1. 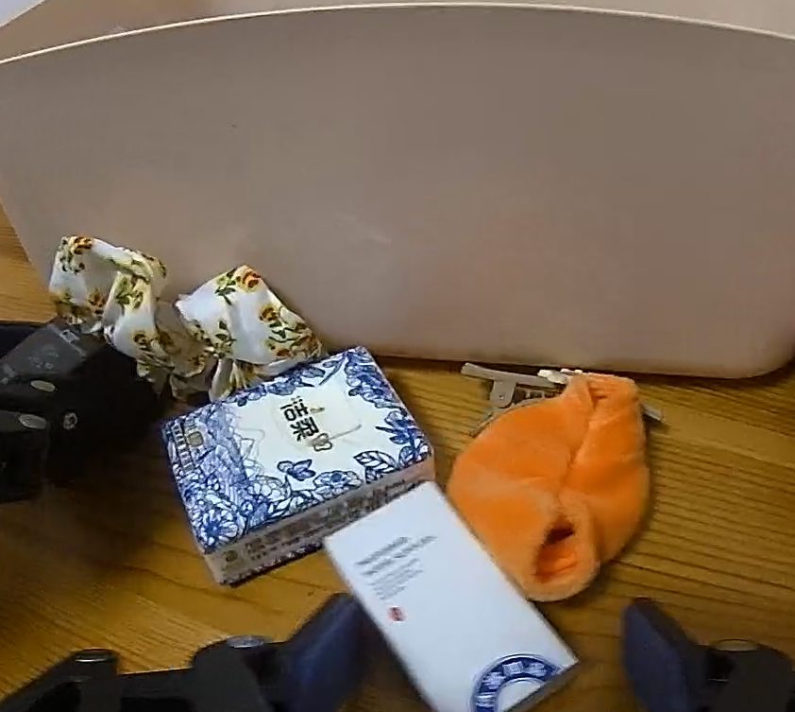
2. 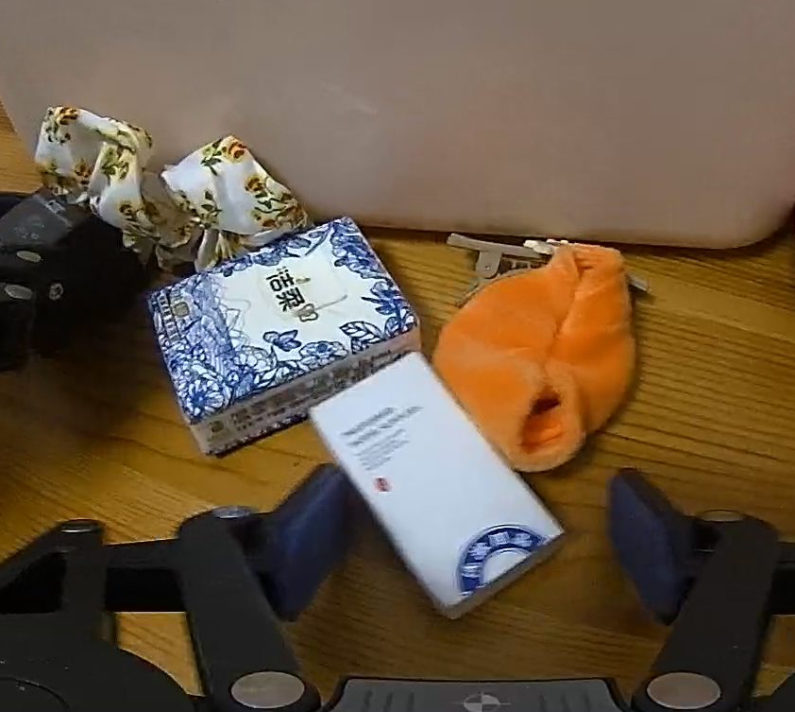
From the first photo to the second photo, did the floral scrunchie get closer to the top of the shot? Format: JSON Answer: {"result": "yes"}
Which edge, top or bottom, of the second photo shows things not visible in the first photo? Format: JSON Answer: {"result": "bottom"}
